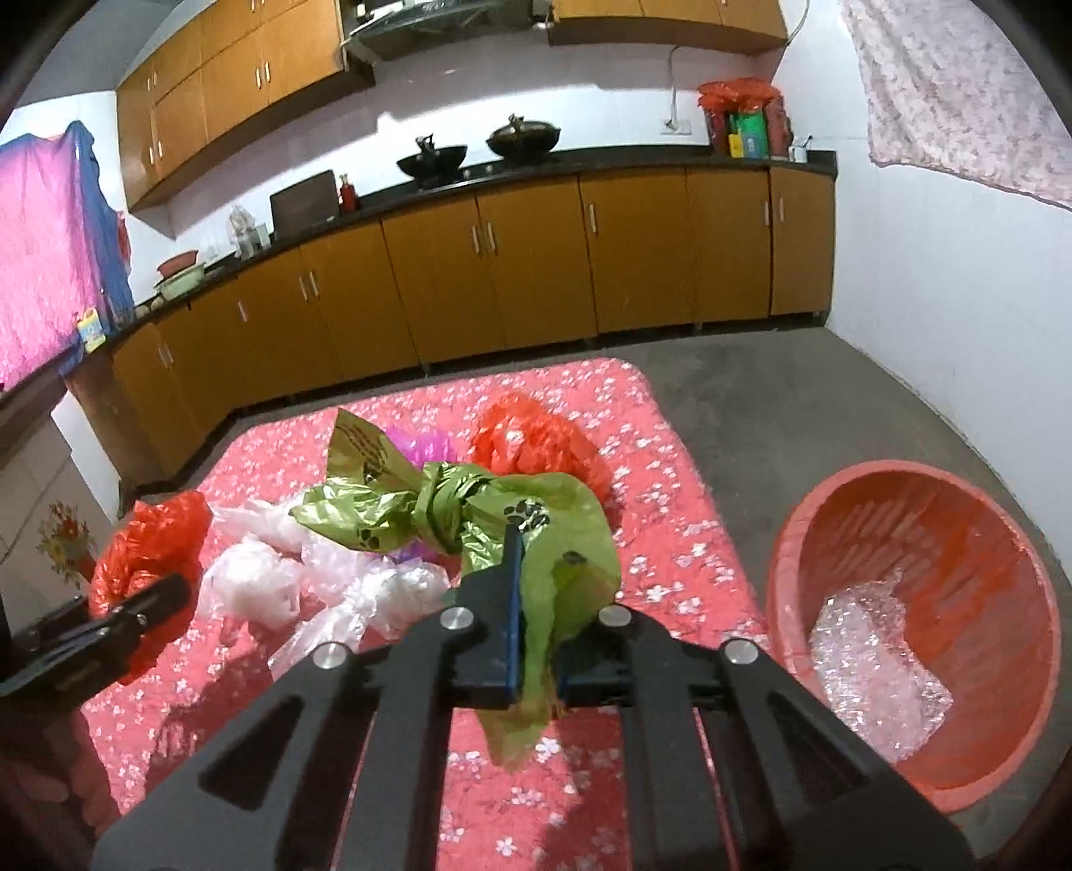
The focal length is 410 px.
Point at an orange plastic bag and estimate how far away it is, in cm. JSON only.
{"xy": [519, 437], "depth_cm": 24.3}
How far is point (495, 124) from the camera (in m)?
1.541
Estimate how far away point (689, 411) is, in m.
1.226
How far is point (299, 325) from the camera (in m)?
1.535
